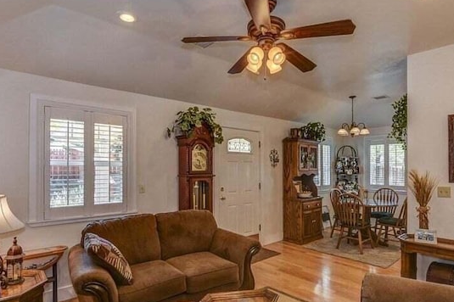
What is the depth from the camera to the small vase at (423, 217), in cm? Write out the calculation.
Edges: (422, 206), (422, 229)
Actual size across the view ≈ 23.9 cm
Apparent size = 229 - 206 = 23 px
Focal length ≈ 280 px
Distance = focal length · actual size / apparent size = 280 · 23.9 / 23 = 291.0 cm
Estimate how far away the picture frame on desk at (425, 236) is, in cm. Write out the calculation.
Edges: (414, 235), (436, 237)
Actual size across the view ≈ 22.3 cm
Apparent size = √((436 - 414)² + (237 - 235)²) = 22 px
Distance = focal length · actual size / apparent size = 280 · 22.3 / 22 = 283.8 cm
